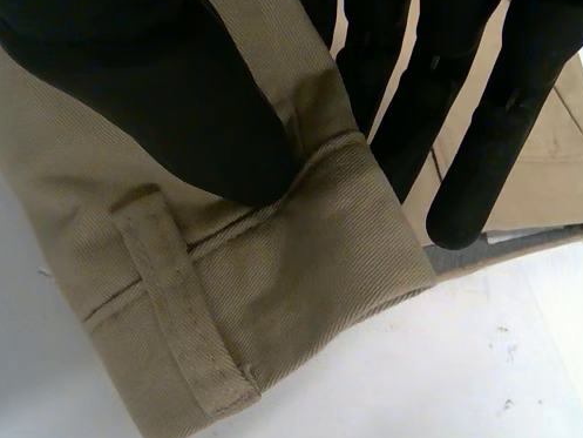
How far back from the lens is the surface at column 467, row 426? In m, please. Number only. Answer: 0.192
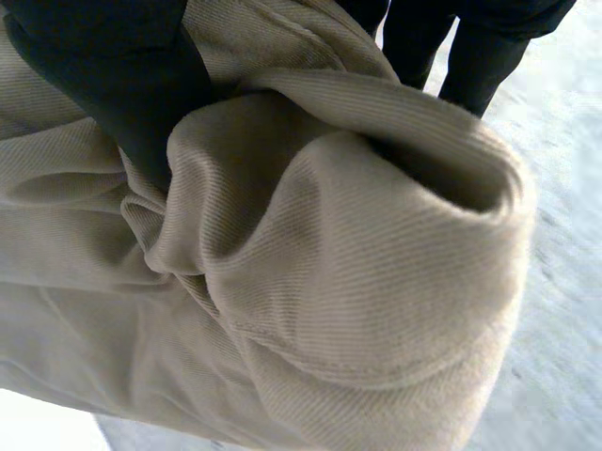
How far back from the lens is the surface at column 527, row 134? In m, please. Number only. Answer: 0.559
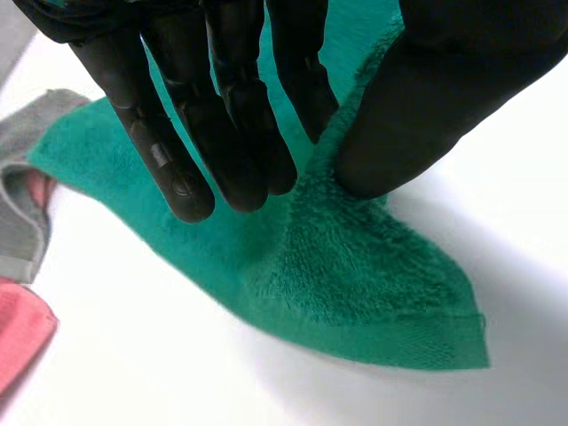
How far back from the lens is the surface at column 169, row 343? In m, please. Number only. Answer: 0.229
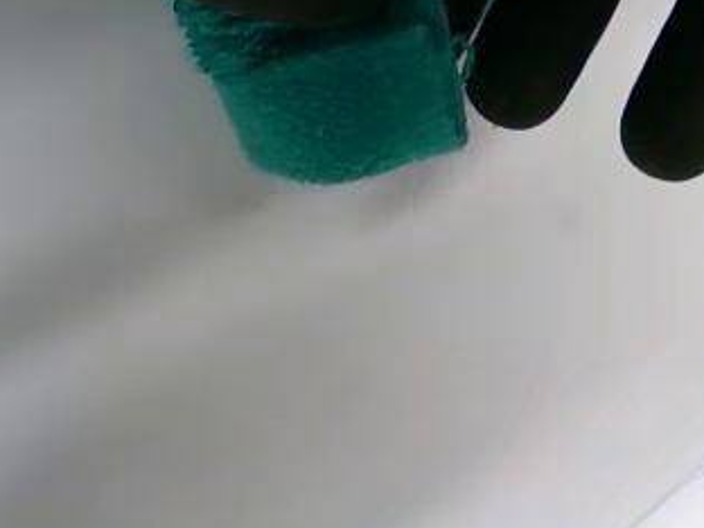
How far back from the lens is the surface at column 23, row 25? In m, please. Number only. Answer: 0.172
